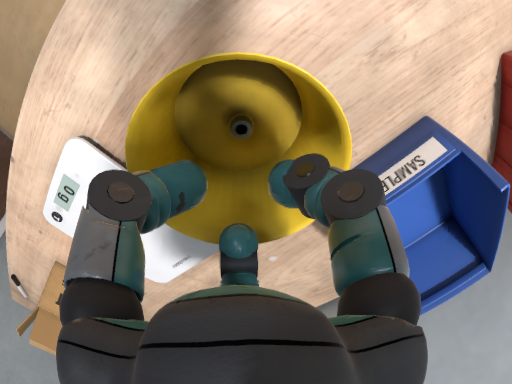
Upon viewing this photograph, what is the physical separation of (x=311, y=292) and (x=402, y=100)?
1.231 feet

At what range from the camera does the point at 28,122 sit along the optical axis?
0.18 metres

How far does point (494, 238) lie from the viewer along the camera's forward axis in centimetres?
18.1

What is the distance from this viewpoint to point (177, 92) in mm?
182

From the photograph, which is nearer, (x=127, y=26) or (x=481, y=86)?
(x=127, y=26)

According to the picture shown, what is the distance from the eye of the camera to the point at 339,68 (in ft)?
0.60

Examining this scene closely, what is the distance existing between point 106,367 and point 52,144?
0.900ft

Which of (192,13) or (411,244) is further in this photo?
(411,244)

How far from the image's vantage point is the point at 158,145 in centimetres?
17.5

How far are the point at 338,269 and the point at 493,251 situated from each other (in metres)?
0.30

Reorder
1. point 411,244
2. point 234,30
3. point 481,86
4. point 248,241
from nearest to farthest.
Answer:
point 248,241 < point 234,30 < point 481,86 < point 411,244

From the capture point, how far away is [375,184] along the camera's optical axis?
7.6 cm

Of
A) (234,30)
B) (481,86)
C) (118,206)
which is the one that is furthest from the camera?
(481,86)

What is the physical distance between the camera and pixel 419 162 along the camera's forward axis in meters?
0.19

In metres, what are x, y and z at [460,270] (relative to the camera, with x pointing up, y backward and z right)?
(-0.120, -0.272, 0.312)

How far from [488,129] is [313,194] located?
1.093 feet

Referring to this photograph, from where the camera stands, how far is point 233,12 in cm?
15.1

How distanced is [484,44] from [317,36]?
0.20 meters

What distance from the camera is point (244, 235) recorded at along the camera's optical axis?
0.436 feet

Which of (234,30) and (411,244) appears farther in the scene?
(411,244)

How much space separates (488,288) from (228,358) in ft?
1.59

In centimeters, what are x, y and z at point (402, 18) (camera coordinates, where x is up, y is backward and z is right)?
(15.1, -15.0, 12.7)

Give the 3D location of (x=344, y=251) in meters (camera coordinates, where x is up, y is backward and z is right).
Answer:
(-0.017, -0.067, 0.026)
